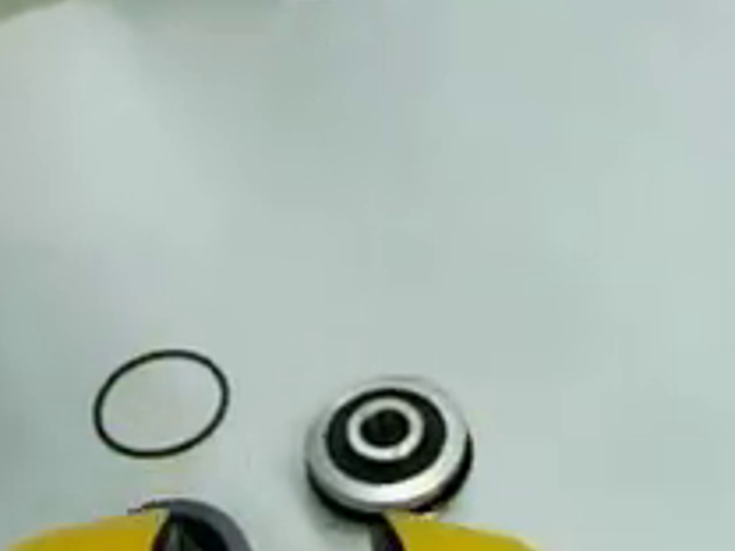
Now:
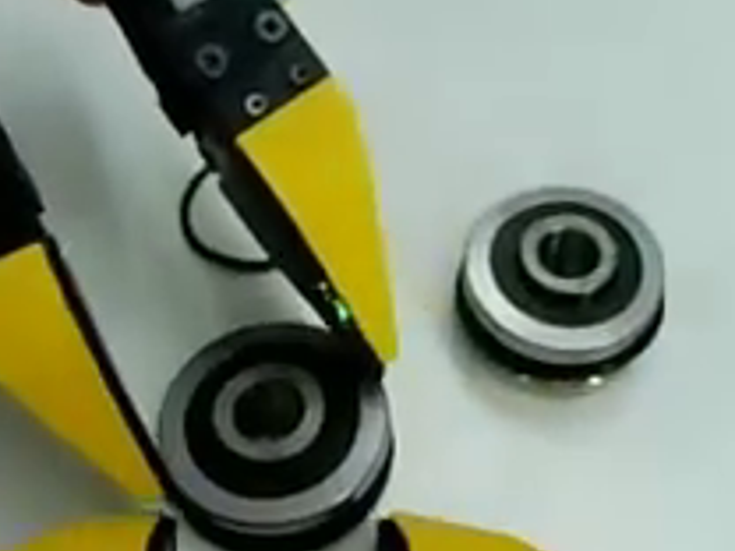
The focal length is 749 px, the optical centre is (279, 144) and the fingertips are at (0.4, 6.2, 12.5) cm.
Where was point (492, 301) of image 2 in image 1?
[331, 475]
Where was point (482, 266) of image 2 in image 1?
[321, 447]
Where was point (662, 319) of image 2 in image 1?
[472, 462]
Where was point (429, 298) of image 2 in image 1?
[289, 469]
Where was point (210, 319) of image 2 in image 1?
[119, 495]
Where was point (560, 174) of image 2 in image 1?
[396, 358]
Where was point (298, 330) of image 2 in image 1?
[183, 504]
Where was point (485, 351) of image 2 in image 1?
[332, 510]
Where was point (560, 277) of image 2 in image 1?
[380, 447]
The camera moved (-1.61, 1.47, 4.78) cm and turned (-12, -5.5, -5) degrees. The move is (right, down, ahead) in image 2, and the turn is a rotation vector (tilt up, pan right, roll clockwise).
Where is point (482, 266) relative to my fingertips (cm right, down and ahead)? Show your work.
In image 1: (321, 447)
Lens distortion: significant, but it mostly cancels in the depth
With the camera's turn undone = (321, 447) rotated by (12, 5.5, 5) degrees = (371, 284)
Parallax in x = 371 − 482 = -111 px
Pixels from centre = 371 − 279 = 92 px
Depth = (focal length × move right − pixels from centre × move ahead) / parallax = (749 × (-1.61) − 92 × 4.78) / (-111) = (-1205.89 − 439.76) / (-111) = -1645.65 / (-111) = 14.8 cm
Right of the camera ≈ 4.2 cm
Down from the camera ≈ 2.5 cm
Offset = (right, down, depth) − fingertips = (4.2, 2.5, 14.8) − (0.4, 6.2, 12.5) = (3.8, -3.7, 2.3) cm
Would closing now pinch that exact spot? no
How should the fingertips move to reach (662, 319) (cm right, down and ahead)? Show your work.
In image 1: (472, 462)
Lens distortion: too large to triangulate
Estimated depth ≈ 13.1 cm
Right of the camera ≈ 7.5 cm
Down from the camera ≈ 3.5 cm
Offset = (right, down, depth) − fingertips = (7.5, 3.5, 13.1) − (0.4, 6.2, 12.5) = (7.1, -2.7, 0.6) cm
Would closing now pinch that exact spot? no
